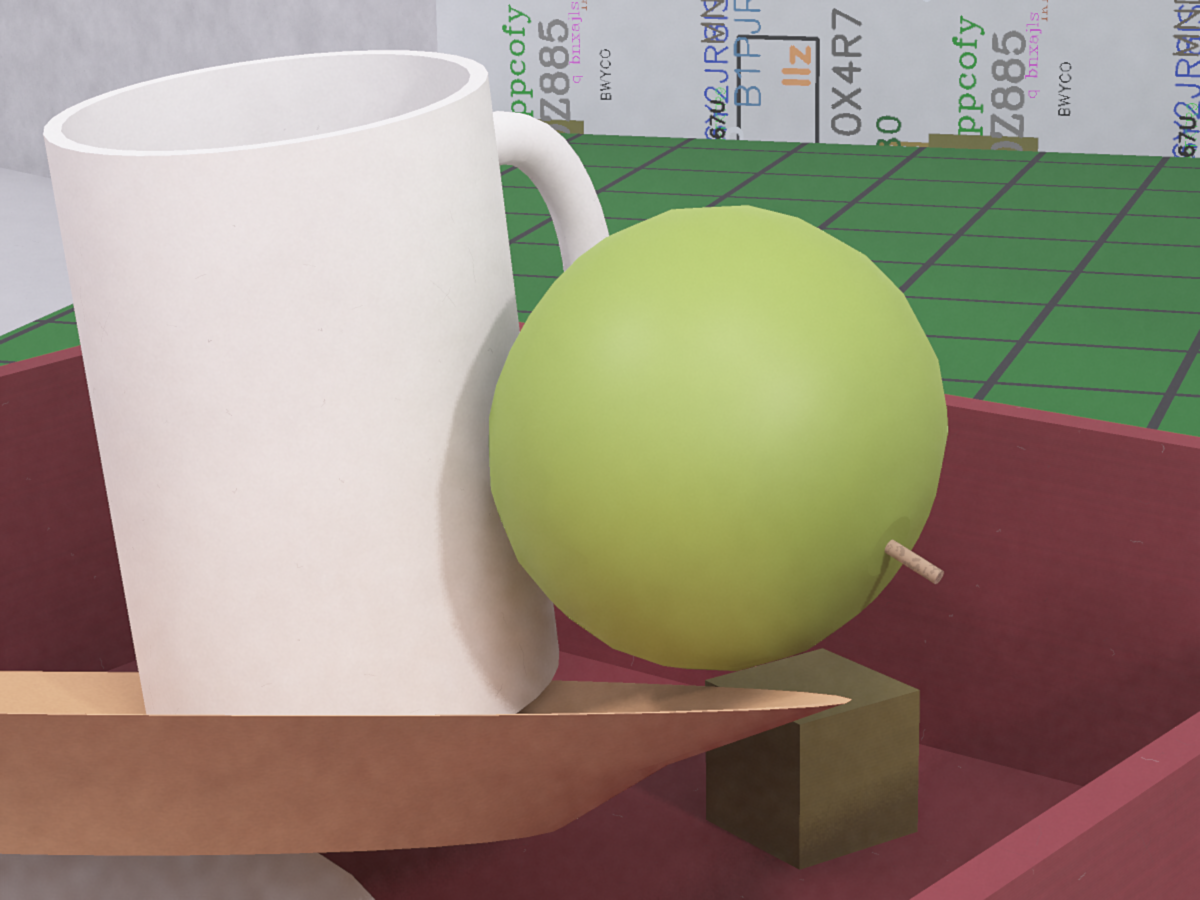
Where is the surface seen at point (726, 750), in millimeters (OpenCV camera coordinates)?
(24, 56, 522)

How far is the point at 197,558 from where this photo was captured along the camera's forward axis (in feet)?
1.56

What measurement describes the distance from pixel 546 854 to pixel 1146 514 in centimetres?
12.9

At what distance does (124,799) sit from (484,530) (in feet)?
0.47

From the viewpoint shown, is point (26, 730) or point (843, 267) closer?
point (26, 730)

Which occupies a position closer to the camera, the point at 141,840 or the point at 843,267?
the point at 141,840

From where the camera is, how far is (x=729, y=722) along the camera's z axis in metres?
0.38

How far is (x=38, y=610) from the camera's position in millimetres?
596

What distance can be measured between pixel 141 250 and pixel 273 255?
0.02 m

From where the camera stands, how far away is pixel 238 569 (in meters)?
0.47

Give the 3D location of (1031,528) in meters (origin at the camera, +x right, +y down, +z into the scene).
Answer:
(0.083, 0.015, 0.537)

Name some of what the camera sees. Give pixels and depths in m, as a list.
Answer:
- mug (310, 377): 0.462 m

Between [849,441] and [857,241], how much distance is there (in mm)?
625

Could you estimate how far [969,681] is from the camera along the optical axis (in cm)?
55.5

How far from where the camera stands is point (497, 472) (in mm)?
464

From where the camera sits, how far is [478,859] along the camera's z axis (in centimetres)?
51.6

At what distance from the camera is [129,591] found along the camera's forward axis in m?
0.50

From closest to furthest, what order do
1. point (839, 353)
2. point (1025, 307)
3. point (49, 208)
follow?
point (839, 353) < point (1025, 307) < point (49, 208)
